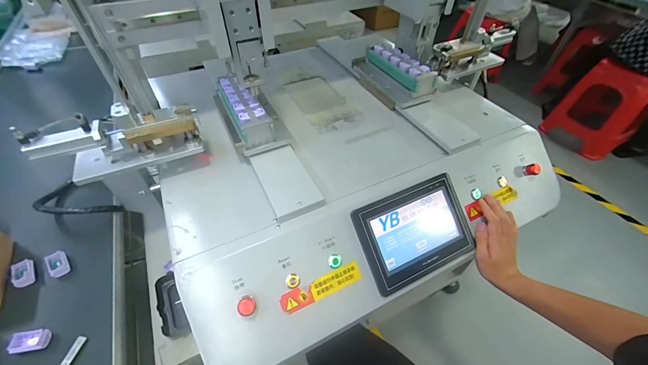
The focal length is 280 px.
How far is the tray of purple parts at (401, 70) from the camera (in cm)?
64.4
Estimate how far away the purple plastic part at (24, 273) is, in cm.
41.3
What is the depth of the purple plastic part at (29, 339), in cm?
35.6
